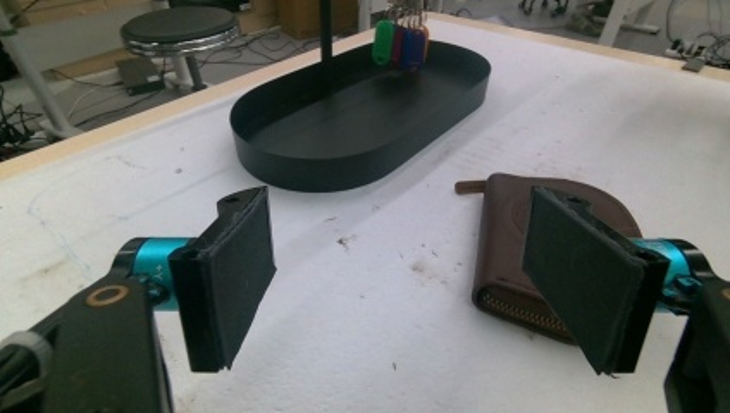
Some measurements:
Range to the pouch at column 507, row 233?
Seen from the camera, the pouch at column 507, row 233 lies at a depth of 8.3 in.
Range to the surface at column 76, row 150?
Seen from the camera, the surface at column 76, row 150 lies at a depth of 12.9 in.
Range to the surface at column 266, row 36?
Seen from the camera, the surface at column 266, row 36 lies at a depth of 98.7 in.
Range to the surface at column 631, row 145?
Seen from the camera, the surface at column 631, row 145 lies at a depth of 13.1 in.
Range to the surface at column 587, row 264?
Seen from the camera, the surface at column 587, row 264 lies at a depth of 3.1 in.
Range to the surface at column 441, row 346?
Seen from the camera, the surface at column 441, row 346 lies at a depth of 7.4 in.
